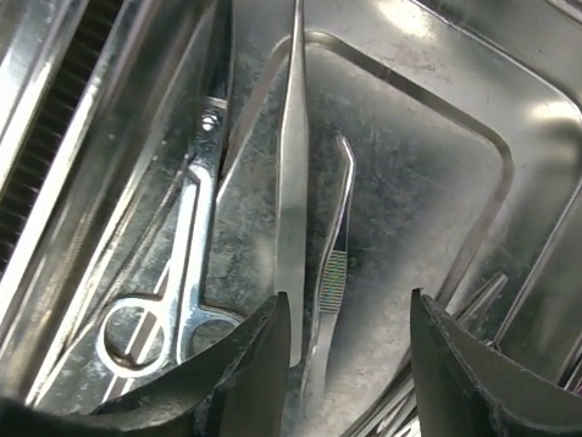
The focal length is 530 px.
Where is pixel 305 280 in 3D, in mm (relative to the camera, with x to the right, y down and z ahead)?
(6, 22, 187)

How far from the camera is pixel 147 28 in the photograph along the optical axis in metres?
0.133

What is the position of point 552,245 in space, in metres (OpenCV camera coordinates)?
(0.098, 0.010, 0.187)

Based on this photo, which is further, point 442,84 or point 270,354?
point 442,84

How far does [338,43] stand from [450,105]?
4.4 cm

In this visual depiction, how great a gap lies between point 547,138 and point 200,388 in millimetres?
156

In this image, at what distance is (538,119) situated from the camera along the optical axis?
18.1 centimetres

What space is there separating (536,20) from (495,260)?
0.084 m

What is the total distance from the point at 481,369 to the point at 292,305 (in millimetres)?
106

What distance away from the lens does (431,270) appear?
7.44 inches

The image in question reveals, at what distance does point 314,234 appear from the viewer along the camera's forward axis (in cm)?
18.5

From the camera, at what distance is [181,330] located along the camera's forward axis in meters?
0.186

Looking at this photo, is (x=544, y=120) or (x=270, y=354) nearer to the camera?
(x=270, y=354)

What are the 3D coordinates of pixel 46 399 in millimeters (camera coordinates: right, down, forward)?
(-83, 63, 189)

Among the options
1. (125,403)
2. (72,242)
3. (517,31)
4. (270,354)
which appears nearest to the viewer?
(125,403)

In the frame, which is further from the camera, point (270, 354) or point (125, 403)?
point (270, 354)

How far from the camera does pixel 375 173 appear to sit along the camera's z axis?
0.599 ft

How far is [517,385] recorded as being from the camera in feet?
0.259

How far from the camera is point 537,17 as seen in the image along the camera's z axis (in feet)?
0.481

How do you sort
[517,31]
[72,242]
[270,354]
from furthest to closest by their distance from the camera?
1. [72,242]
2. [517,31]
3. [270,354]

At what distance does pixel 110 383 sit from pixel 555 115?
183mm

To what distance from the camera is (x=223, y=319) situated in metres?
0.187

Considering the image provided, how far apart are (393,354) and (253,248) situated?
0.066m
